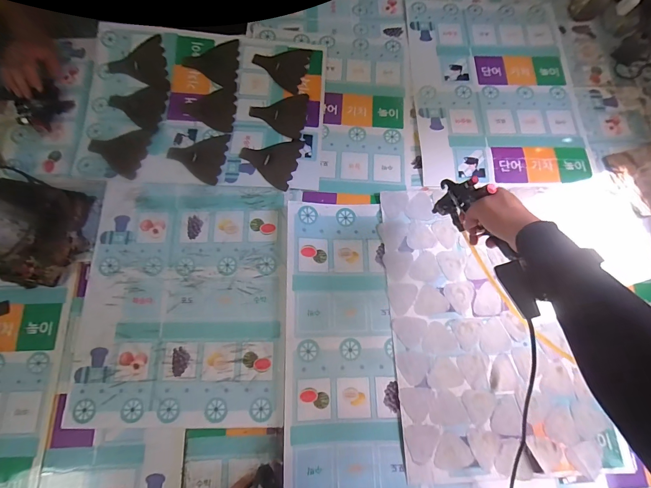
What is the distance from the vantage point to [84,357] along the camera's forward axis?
1.987ft

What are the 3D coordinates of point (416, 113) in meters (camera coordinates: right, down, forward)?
(0.206, -0.297, 0.716)

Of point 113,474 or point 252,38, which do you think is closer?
point 113,474

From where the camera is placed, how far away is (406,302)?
61.0 centimetres

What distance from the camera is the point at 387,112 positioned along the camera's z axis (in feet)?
2.353

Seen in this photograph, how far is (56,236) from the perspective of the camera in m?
0.602

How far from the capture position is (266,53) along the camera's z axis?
0.739 m

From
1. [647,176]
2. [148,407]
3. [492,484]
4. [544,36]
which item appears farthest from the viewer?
[544,36]

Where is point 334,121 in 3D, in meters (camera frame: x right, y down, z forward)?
(0.020, -0.275, 0.711)

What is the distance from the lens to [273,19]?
77.3 centimetres

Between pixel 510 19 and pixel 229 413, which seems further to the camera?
pixel 510 19

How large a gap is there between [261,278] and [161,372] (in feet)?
0.827

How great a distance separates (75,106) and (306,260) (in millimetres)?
625

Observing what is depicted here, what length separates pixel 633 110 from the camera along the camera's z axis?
0.711 metres

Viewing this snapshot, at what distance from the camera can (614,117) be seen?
0.712 m

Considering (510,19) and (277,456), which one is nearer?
(277,456)

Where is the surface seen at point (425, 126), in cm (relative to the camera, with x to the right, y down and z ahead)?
(22.3, -26.2, 70.5)

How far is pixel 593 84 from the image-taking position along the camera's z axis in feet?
2.402

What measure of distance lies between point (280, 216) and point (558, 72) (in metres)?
0.734

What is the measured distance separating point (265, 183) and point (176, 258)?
0.236m

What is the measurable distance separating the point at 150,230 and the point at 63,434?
0.413 m

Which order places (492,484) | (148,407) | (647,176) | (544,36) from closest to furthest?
(492,484) < (148,407) < (647,176) < (544,36)

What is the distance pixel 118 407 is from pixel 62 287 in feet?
0.877
